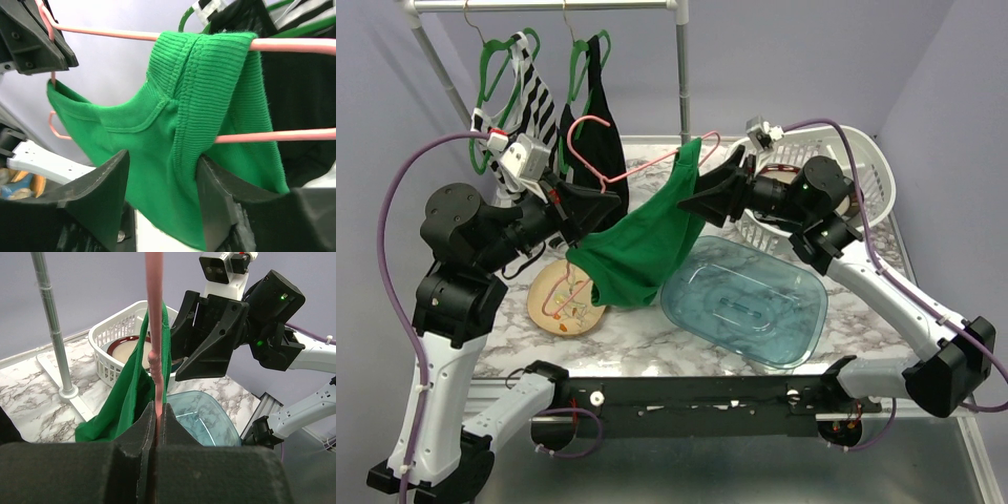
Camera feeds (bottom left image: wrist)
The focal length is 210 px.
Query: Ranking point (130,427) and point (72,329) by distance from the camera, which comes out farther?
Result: point (72,329)
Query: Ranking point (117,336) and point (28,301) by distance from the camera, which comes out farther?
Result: point (117,336)
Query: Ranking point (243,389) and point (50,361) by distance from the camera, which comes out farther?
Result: point (243,389)
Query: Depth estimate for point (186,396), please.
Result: about 0.696 m
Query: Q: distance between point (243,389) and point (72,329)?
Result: about 0.753 m
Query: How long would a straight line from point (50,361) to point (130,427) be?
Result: about 0.731 m
